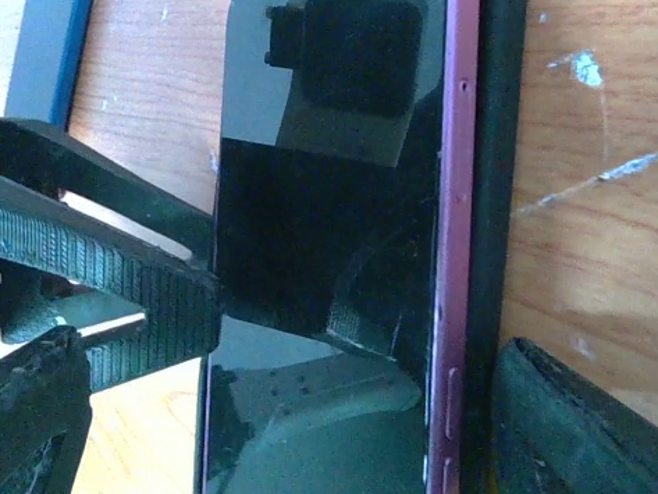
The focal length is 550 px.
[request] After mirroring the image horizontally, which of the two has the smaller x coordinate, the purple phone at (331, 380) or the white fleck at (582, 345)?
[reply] the white fleck
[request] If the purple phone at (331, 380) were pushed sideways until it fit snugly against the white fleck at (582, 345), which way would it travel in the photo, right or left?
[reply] right
